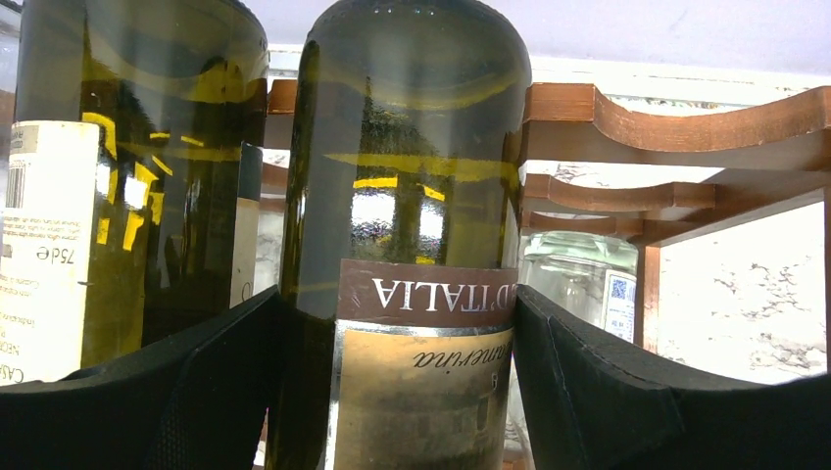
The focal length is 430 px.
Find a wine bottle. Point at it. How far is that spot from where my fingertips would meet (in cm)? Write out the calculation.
Where the fingertips would meet: at (398, 293), depth ≈ 14.9 cm
Wine bottle: at (402, 235), depth ≈ 10.4 cm
Forward = object depth - fingertip depth = 10.4 - 14.9 = -4.5 cm
Right of the fingertips ≈ 0.3 cm
Down from the fingertips ≈ -2.0 cm
Straight-line distance = sqrt(forward^2 + right^2 + down^2) = sqrt((-4.5)^2 + 0.3^2 + (-2.0)^2) = 4.9 cm
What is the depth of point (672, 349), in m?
0.367
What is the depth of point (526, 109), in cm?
13.0
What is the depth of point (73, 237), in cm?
11.8
